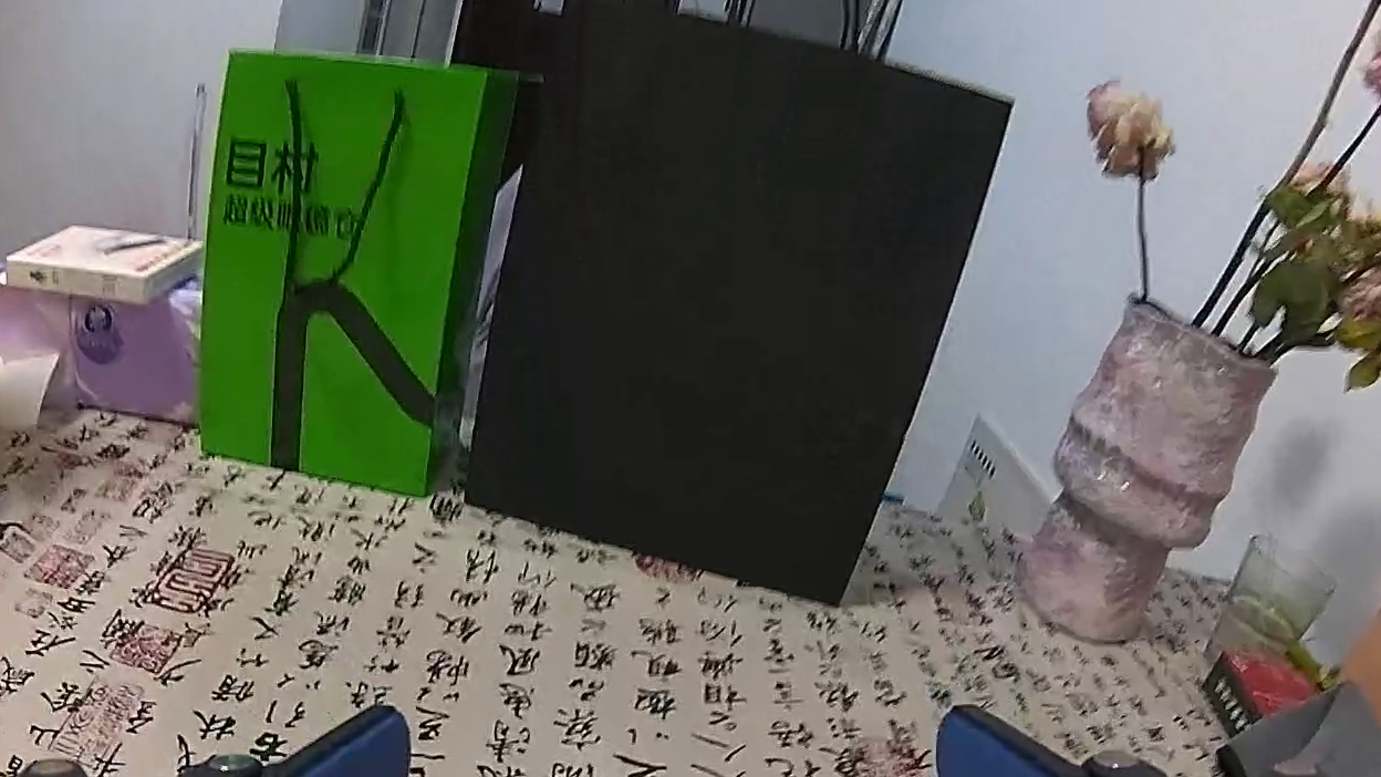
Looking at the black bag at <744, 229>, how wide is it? 25.9 centimetres
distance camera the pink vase 50.4 centimetres
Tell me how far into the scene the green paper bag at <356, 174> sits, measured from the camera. 44.7 centimetres
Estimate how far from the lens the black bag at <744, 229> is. 45.0 centimetres
